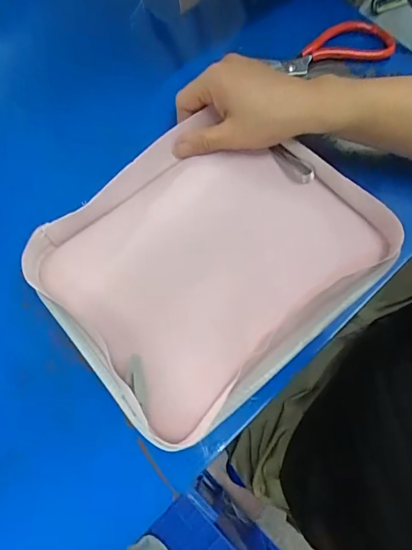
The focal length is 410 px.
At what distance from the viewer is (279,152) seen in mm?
396

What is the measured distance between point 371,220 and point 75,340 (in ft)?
0.96

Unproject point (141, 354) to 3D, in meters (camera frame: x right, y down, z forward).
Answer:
(-0.057, 0.070, 0.366)

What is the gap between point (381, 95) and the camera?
35.5 cm

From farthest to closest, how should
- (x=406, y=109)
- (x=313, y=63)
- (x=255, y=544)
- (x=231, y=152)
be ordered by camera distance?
(x=255, y=544) > (x=313, y=63) > (x=231, y=152) > (x=406, y=109)

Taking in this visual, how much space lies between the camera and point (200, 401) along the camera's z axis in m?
0.35

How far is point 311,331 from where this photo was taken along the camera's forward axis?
1.188ft

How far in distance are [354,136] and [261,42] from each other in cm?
27.6

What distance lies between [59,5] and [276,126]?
22.03 inches

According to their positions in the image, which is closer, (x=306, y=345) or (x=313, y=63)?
(x=306, y=345)

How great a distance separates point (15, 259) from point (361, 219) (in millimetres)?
557

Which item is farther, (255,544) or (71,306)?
(255,544)

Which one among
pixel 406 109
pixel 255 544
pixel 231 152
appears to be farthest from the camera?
pixel 255 544

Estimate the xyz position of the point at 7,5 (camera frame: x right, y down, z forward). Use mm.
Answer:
(-361, -491, 771)

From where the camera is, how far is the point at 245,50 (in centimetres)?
57.2

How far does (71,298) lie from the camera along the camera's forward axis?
0.38 meters

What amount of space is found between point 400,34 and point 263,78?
1.177 feet

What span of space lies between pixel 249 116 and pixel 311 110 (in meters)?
0.06

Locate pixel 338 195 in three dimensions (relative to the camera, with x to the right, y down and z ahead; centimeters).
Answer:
(12.7, -7.6, 39.0)

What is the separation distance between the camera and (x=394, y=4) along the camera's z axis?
0.54 m

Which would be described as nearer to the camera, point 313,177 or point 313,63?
point 313,177

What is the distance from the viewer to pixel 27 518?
349mm

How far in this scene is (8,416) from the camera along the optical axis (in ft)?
1.31
